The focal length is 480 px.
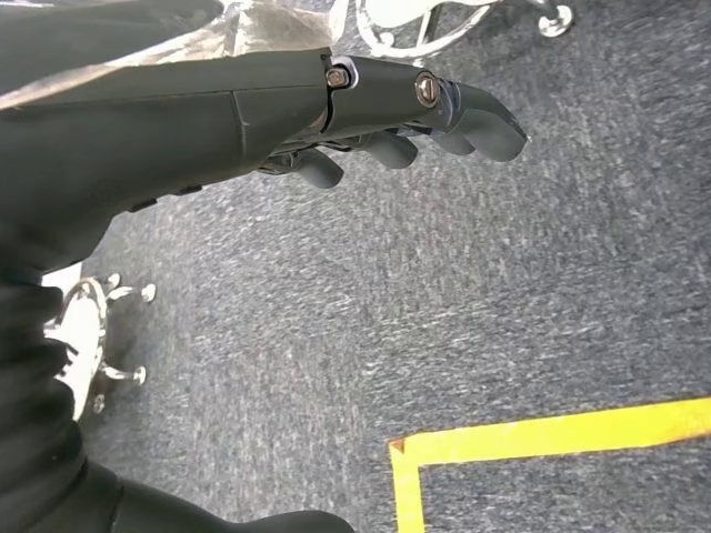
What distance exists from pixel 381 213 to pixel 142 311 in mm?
787

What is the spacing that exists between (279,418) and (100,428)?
694 millimetres

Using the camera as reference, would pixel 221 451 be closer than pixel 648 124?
No

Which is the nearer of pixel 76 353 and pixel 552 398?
pixel 552 398

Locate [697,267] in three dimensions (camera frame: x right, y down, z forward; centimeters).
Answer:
(38.8, 0.1, 52.3)

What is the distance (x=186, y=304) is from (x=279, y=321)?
0.335 m

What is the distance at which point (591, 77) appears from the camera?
0.649 meters

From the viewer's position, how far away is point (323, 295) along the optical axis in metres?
0.899

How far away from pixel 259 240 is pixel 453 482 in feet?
2.061

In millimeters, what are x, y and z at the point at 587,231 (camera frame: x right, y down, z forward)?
(302, -46, 611)

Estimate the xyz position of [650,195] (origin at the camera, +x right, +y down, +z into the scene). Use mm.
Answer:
(362, -87, 570)

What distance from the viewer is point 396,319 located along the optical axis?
2.577ft

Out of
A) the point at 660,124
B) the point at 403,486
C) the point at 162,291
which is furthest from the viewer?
the point at 162,291

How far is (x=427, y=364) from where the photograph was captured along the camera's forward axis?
0.729m

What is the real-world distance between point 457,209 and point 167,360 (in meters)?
0.823

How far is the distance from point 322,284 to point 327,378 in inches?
6.73

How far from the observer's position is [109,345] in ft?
4.515

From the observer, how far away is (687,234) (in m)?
0.536

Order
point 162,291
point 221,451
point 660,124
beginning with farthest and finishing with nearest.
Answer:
point 162,291 > point 221,451 > point 660,124

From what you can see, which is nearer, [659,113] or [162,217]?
[659,113]

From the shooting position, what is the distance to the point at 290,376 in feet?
3.017

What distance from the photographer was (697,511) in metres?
0.481

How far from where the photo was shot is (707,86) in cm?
55.4
